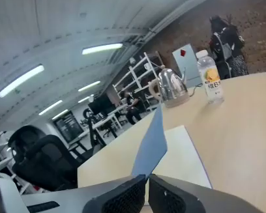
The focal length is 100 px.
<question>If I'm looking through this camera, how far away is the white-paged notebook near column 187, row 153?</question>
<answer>162 mm</answer>
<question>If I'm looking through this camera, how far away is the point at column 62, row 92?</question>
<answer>4397 mm</answer>
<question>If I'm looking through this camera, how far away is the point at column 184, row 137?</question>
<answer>218 mm</answer>
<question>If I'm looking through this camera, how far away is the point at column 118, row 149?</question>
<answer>363 mm</answer>
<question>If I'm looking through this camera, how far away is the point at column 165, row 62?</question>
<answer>3331 mm</answer>
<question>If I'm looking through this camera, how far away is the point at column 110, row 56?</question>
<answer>4019 mm</answer>
